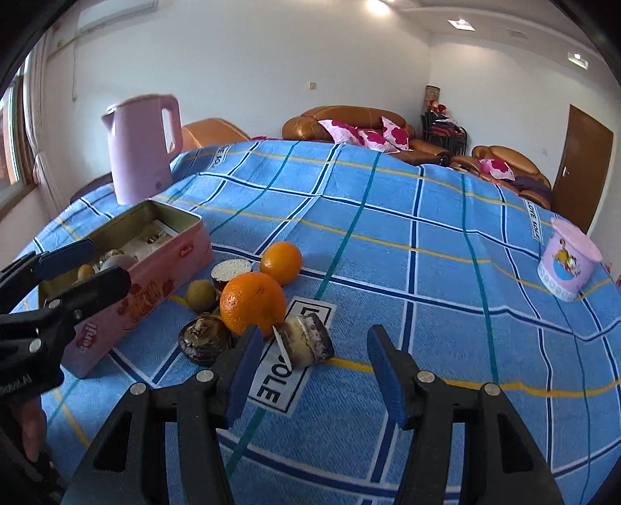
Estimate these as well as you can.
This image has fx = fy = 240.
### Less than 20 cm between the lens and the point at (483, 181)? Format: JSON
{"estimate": false}

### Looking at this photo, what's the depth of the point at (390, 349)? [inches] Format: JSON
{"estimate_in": 3.7}

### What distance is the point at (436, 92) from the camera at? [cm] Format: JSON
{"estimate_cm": 293.4}

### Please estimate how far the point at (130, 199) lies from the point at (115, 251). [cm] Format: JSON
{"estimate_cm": 23.7}

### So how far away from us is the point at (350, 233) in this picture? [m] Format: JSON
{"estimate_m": 0.276}

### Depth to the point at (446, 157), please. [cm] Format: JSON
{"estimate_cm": 274.2}

